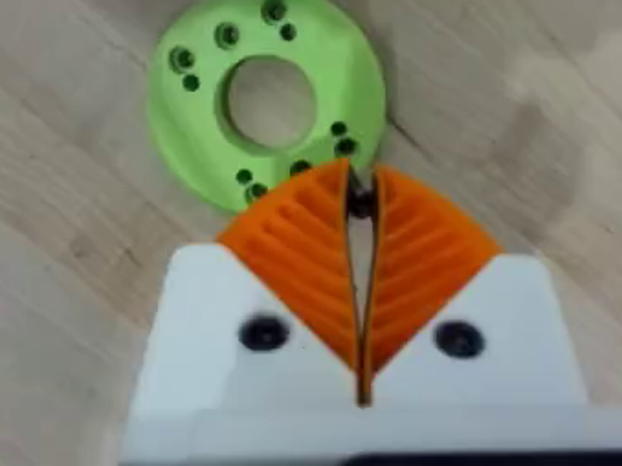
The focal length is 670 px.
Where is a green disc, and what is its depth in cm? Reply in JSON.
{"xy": [266, 19], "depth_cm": 24.2}
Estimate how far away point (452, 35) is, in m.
0.261
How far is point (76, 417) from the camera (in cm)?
29.4
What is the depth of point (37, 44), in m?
0.259
